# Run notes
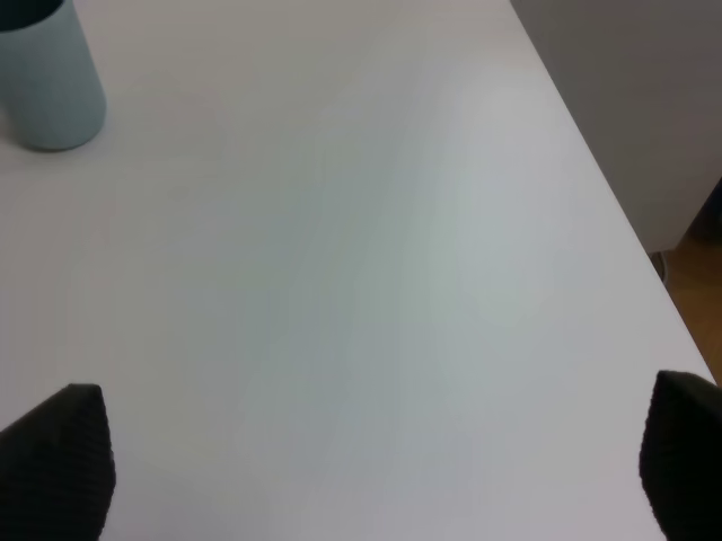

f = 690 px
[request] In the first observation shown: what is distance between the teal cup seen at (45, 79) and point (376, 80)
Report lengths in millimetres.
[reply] Roughly 240 mm
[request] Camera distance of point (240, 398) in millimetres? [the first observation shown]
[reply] Roughly 364 mm
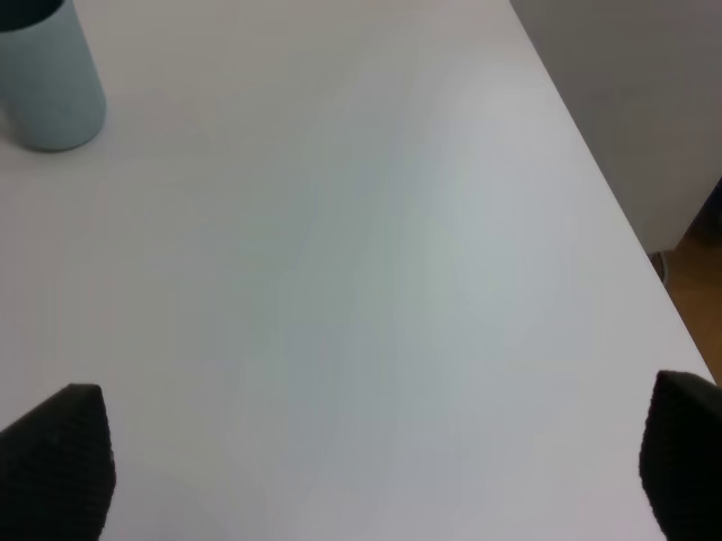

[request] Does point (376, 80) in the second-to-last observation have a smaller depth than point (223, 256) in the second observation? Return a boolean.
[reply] False
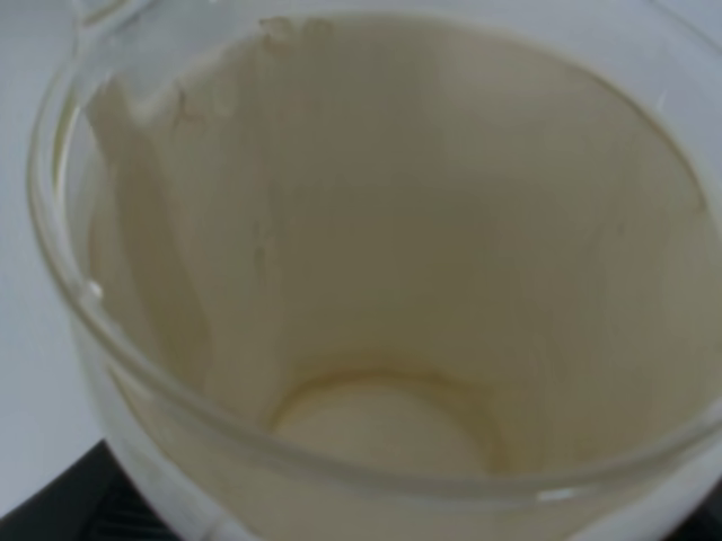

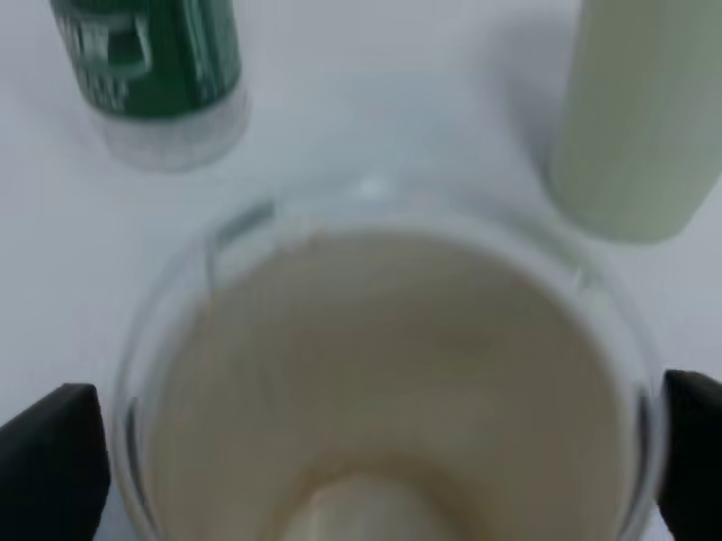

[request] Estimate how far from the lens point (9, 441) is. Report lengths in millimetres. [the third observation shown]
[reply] Roughly 250 mm
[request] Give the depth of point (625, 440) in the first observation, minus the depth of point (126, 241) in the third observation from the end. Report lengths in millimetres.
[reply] -307 mm
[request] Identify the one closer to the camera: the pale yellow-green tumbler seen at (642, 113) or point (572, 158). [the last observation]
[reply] The pale yellow-green tumbler seen at (642, 113)
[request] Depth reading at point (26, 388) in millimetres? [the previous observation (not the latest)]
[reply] Roughly 256 mm
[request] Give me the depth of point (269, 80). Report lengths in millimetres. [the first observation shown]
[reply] Roughly 531 mm
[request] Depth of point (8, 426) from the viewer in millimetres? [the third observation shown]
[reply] Roughly 251 mm
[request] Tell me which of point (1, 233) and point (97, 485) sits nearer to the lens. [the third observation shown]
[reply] Point (97, 485)
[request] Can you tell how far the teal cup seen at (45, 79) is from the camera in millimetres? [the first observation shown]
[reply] Roughly 416 mm
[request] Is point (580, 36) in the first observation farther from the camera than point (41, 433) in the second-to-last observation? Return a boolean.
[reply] True
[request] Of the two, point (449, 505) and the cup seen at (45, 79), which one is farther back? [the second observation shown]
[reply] The cup seen at (45, 79)
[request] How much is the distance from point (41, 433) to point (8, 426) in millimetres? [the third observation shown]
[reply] Roughly 11 mm
